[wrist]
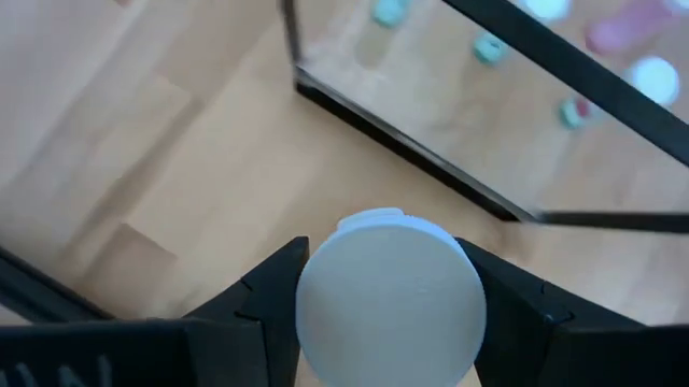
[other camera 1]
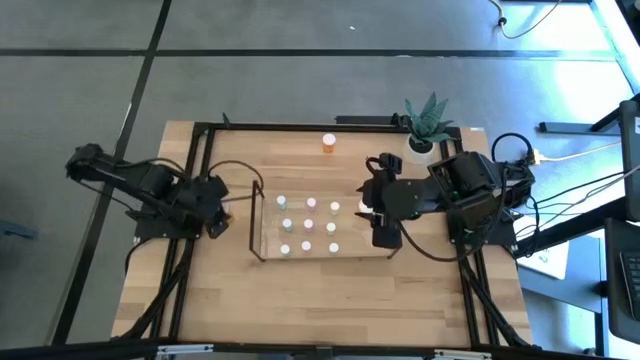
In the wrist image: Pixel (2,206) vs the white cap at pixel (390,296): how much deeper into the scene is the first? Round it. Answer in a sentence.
Pixel (2,206) sits deeper in the scene than the white cap at pixel (390,296), by 6 inches.

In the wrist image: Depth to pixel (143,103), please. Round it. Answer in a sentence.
The camera is separated from pixel (143,103) by 10 inches.

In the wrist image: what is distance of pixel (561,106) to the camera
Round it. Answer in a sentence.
Along the camera's viewing axis, pixel (561,106) is 10 inches out.

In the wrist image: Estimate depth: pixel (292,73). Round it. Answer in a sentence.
The distance between the lens and pixel (292,73) is 11 inches.

